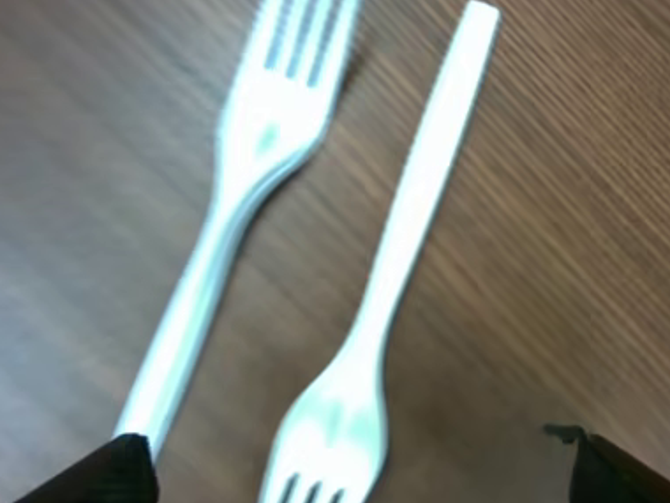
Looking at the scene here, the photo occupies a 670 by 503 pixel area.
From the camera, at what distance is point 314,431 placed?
0.506 ft

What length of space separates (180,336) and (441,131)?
0.094m

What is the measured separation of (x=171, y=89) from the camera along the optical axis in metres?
0.166

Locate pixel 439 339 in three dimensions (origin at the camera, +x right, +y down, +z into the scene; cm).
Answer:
(3.0, 2.5, 16.1)

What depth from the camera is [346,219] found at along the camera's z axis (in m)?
0.163

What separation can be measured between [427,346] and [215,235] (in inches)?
2.65

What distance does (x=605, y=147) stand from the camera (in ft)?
0.529

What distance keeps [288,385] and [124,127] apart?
0.087m

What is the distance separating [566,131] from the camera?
162 millimetres

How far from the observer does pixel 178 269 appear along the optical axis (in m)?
0.165

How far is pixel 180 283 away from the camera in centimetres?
16.4

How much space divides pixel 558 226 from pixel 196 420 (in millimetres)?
117

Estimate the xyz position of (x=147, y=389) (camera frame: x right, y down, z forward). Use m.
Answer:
(-0.053, 0.039, 0.163)

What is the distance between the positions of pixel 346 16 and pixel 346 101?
0.024 m

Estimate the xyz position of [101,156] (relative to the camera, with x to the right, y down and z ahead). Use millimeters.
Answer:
(-66, -27, 166)

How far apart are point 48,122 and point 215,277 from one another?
0.214 ft

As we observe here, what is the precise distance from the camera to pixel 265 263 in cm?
16.3

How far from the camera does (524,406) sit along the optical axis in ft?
0.526
